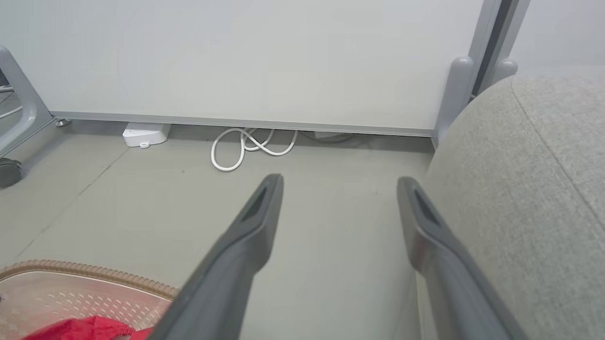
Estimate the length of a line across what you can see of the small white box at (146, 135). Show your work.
Actual span ≈ 10.4 cm
Endpoints: (122, 134), (167, 136)
Span in pixels = √((167 - 122)² + (136 - 134)²) = 45 px
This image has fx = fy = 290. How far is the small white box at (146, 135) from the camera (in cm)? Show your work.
Depth = focal length · actual span / span in pixels = 290 · 10.4 / 45 = 67.0 cm
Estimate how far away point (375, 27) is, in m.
0.51
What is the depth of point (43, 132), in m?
0.76
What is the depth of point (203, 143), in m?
0.72
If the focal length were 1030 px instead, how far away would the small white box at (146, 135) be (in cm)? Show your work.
Depth = focal length · actual span / span in pixels = 1030 · 10.4 / 45 = 238.0 cm
